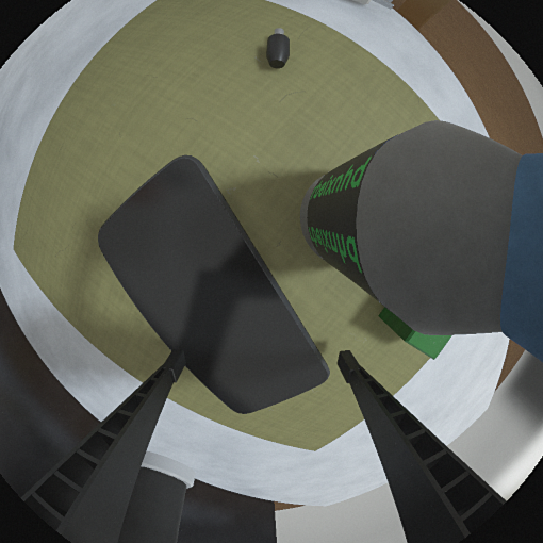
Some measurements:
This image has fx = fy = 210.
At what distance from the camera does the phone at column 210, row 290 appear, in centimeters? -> About 9.4 centimeters from the camera.
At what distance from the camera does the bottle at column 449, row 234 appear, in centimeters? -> About 2.0 centimeters from the camera.
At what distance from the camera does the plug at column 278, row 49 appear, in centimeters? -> About 6.0 centimeters from the camera.
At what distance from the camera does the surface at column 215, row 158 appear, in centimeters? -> About 8.5 centimeters from the camera.
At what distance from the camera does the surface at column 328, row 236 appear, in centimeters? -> About 5.8 centimeters from the camera.
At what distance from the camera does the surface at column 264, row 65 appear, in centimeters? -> About 7.1 centimeters from the camera.
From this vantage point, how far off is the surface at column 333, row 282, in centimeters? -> It's 10.5 centimeters away.
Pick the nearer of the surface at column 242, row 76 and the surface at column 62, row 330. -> Looks like the surface at column 242, row 76.
